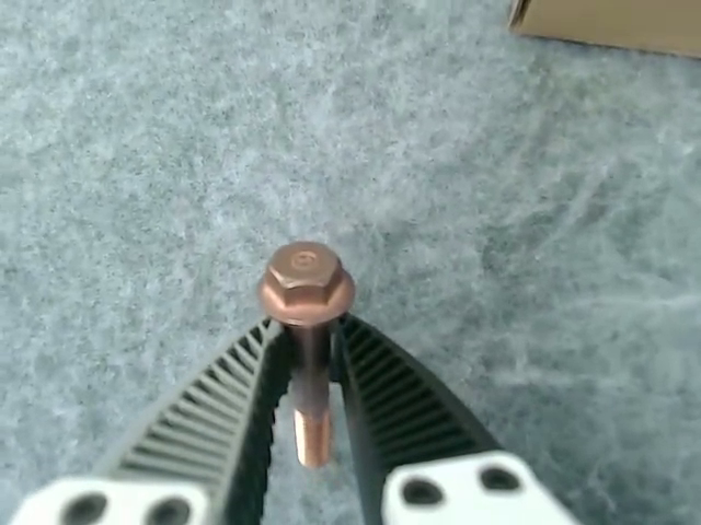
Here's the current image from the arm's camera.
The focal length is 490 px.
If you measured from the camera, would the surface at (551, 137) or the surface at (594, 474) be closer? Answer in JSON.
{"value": "surface at (594, 474)"}
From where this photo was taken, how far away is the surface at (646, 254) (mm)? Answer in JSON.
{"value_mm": 149}
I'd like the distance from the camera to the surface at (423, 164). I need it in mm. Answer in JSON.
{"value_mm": 163}
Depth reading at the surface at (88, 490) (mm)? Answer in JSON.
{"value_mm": 73}
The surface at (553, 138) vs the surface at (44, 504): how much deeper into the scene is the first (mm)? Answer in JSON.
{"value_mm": 90}
